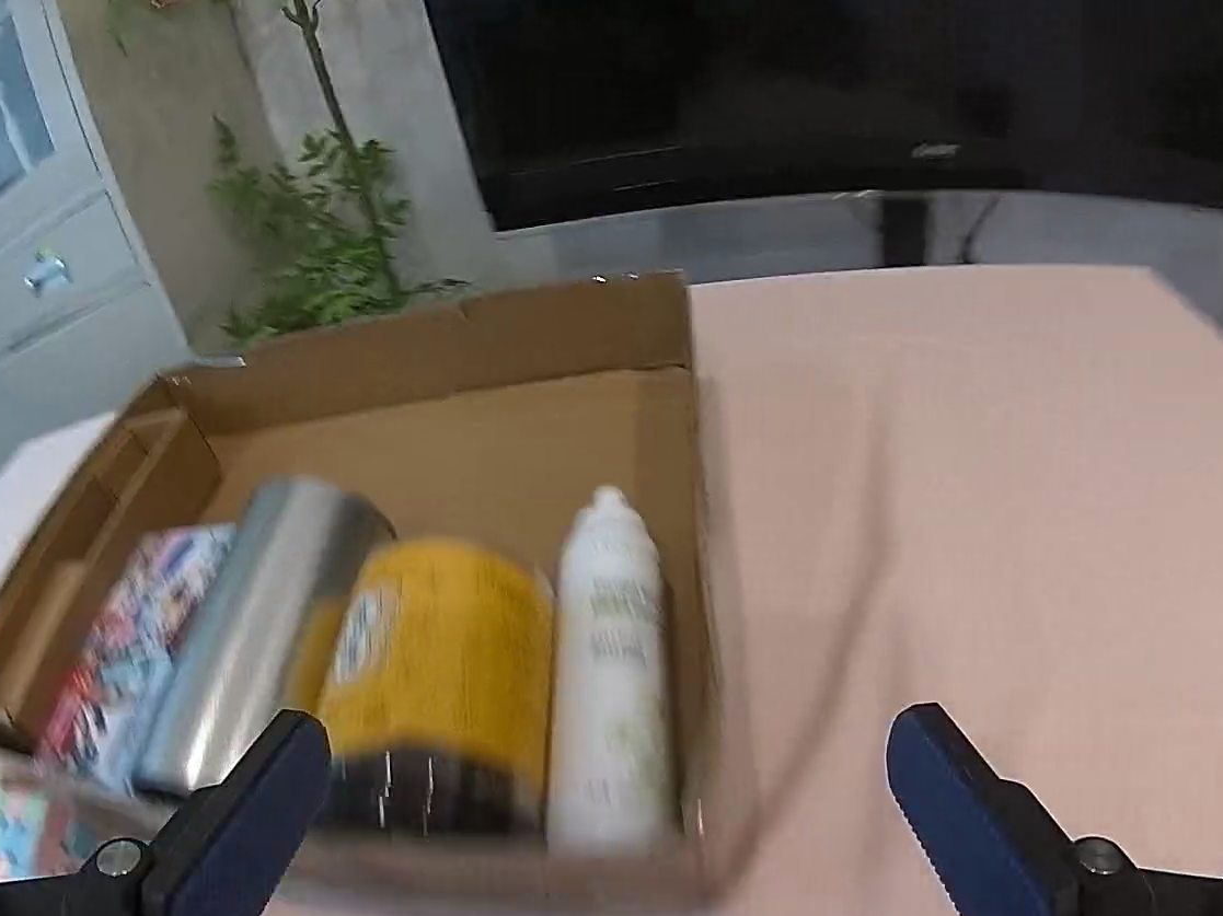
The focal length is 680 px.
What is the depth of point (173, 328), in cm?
79.6
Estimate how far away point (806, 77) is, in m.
0.651
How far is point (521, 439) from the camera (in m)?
0.460
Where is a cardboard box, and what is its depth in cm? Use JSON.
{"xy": [480, 419], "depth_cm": 48.6}
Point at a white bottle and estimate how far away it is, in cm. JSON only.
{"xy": [613, 799], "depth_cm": 22.7}
